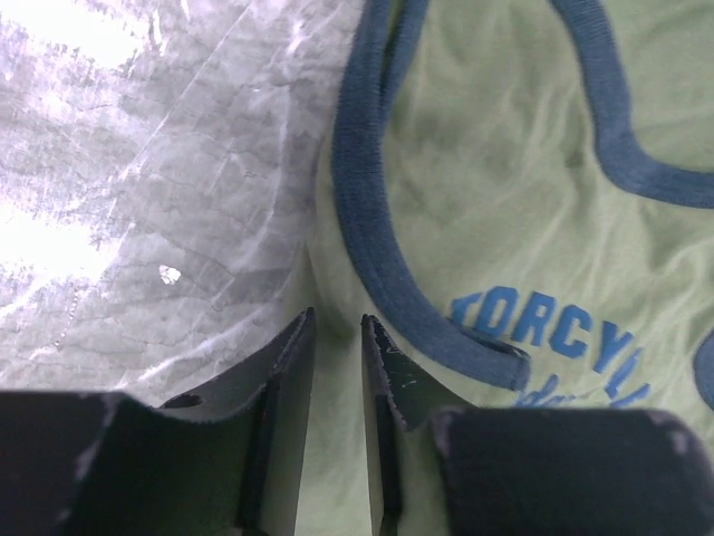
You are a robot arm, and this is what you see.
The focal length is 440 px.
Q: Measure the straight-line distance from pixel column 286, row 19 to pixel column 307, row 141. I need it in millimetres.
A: 37 millimetres
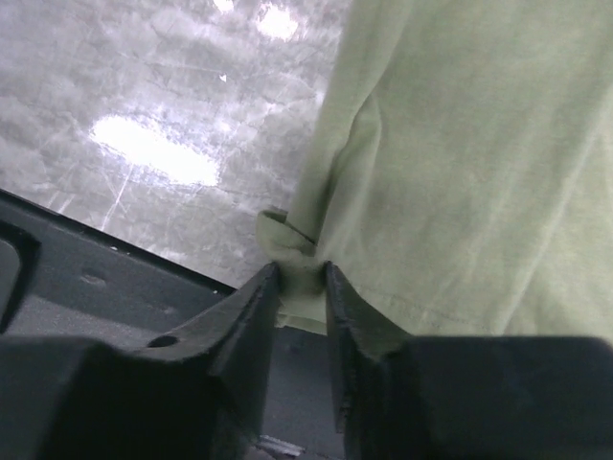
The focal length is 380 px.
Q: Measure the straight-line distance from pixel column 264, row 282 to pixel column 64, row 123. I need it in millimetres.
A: 105 millimetres
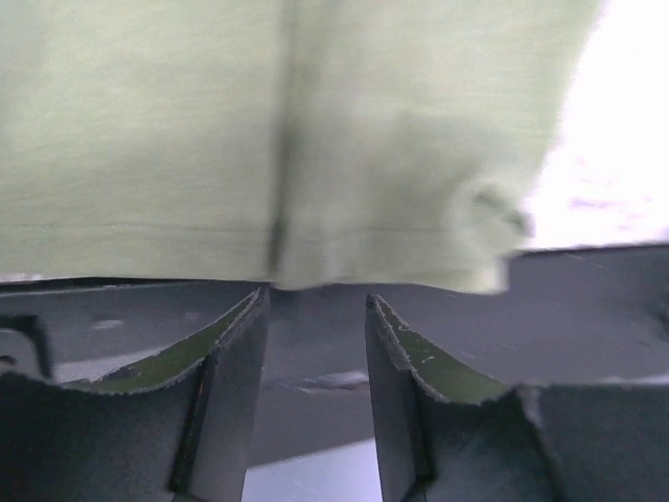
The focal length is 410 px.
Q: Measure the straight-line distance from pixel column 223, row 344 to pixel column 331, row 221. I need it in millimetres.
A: 104 millimetres
